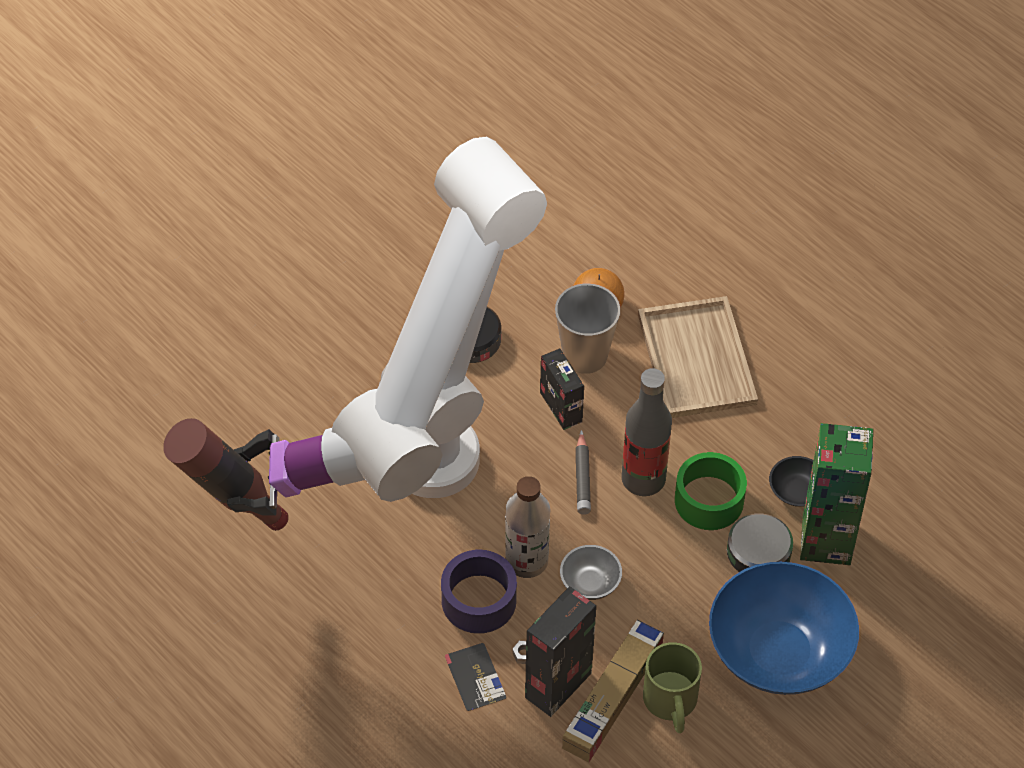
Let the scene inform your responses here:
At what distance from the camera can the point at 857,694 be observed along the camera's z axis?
3158 millimetres

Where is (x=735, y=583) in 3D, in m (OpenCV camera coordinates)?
(0.287, 0.256, 3.193)

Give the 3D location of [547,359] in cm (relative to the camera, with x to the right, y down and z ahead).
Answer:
(4.8, -3.3, 335.0)

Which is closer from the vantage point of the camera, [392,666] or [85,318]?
[392,666]

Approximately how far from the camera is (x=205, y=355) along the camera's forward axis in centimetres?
345.8

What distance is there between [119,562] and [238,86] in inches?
33.18

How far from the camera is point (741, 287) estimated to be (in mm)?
3534

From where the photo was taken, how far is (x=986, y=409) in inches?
134.43

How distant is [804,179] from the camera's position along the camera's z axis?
365.0cm

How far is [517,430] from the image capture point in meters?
3.389

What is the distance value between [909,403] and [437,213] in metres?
0.734

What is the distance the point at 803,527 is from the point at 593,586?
0.288 metres

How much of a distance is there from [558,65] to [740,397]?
662 millimetres

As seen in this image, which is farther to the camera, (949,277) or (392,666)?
(949,277)

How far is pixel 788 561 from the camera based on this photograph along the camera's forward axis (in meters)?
3.253

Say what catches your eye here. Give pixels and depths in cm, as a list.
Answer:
- box (561, 389): 332.6 cm

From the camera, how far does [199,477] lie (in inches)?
118.49

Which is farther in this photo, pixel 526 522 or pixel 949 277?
pixel 949 277
